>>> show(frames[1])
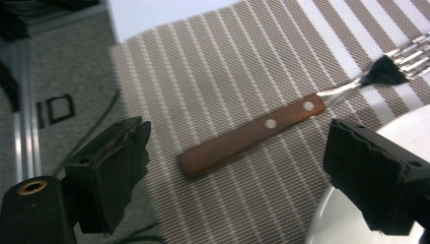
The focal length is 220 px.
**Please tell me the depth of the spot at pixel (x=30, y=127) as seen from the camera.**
84.8 centimetres or so.

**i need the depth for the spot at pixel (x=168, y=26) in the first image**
Close to 17.2 centimetres.

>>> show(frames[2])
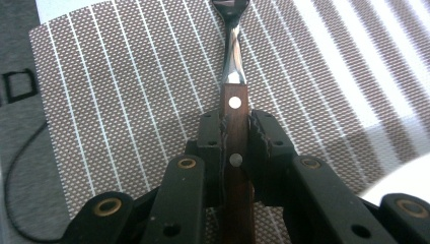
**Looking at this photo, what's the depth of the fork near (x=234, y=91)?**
Its depth is about 9.7 centimetres.

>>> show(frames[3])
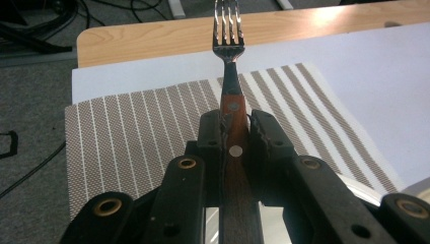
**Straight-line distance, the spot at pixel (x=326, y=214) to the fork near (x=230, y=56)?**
That's roughly 13.0 centimetres.

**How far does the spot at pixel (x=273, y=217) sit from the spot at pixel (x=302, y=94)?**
Straight line: 15.9 centimetres.

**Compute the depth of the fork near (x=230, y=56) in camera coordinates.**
16.0 centimetres from the camera.

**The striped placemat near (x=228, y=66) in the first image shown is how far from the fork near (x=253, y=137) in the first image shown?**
Looks like 5.7 centimetres.

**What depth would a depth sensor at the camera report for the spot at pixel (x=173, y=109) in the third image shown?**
It's about 23.2 centimetres away.

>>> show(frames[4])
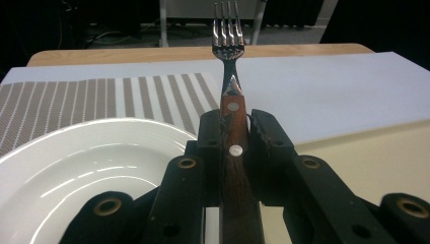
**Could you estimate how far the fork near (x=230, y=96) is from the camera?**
12.1 centimetres or so.

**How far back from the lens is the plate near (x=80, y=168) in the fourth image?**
The depth is 20.0 centimetres.

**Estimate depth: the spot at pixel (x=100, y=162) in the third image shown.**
I'd estimate 19.4 centimetres.

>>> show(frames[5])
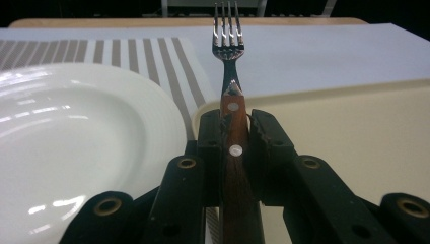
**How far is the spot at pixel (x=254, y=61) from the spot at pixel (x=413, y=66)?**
Around 28.5 centimetres.

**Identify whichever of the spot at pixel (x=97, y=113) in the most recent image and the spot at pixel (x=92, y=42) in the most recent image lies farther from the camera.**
I think the spot at pixel (x=92, y=42) in the most recent image.

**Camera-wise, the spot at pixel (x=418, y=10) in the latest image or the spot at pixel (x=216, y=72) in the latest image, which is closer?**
Going with the spot at pixel (x=216, y=72) in the latest image.

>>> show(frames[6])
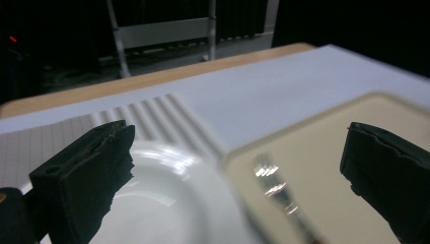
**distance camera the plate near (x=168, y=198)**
Maybe 22.8 centimetres.

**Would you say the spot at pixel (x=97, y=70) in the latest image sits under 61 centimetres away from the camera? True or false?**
false

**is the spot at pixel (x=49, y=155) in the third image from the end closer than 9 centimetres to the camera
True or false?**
false

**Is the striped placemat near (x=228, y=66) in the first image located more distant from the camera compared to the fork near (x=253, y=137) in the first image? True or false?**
true

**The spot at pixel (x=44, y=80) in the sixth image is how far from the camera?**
Maybe 157.9 centimetres.

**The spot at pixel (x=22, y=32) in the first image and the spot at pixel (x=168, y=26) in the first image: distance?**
Approximately 112.6 centimetres.

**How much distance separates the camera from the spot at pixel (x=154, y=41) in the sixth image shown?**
Around 162.3 centimetres.

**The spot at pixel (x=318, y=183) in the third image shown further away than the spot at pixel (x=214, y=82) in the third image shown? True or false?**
false

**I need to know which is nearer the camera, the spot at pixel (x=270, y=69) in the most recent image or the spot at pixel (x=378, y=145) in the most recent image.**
The spot at pixel (x=378, y=145) in the most recent image is closer.

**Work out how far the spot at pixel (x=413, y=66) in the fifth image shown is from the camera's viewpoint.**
Its depth is about 37.5 centimetres.

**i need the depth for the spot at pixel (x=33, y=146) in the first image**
82.6 centimetres from the camera.

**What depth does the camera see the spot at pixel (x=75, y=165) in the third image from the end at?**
The camera is 19.9 centimetres from the spot at pixel (x=75, y=165) in the third image from the end.

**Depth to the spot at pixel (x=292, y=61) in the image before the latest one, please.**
Estimated at 34.1 centimetres.

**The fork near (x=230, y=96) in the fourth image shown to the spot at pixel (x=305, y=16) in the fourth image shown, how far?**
Looks like 257.7 centimetres.

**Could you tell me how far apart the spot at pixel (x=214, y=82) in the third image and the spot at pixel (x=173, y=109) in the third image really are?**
Roughly 5.9 centimetres in a straight line.

